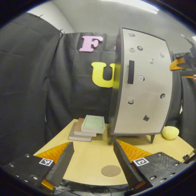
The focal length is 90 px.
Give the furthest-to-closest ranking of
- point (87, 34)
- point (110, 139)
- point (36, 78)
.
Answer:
1. point (87, 34)
2. point (36, 78)
3. point (110, 139)

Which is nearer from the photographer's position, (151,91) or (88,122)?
(151,91)

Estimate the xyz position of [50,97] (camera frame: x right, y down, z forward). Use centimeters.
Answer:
(-54.8, -1.4, 90.4)

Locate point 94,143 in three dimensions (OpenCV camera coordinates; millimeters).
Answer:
(-22, 382, 570)

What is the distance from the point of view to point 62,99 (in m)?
0.95

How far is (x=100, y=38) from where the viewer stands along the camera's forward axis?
92.1cm

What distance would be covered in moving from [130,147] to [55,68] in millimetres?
1068

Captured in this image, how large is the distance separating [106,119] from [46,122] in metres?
0.79

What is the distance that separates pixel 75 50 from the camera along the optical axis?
3.000 feet

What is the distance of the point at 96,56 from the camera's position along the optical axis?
3.074 ft

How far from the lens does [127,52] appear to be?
442 millimetres

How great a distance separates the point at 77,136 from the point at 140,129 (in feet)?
1.51

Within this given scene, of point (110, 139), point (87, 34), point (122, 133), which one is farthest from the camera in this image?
point (87, 34)

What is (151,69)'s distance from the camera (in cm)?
44.9

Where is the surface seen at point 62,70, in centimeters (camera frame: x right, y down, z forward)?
(-40.1, -35.9, 89.5)

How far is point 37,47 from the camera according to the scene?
1.982 ft

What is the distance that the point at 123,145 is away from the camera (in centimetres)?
12.0

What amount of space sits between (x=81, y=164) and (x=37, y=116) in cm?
72.0

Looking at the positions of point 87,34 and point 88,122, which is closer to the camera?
point 88,122

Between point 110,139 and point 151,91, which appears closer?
point 151,91

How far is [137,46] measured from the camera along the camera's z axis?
0.43m

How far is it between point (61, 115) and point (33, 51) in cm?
90.8

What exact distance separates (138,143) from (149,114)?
302mm
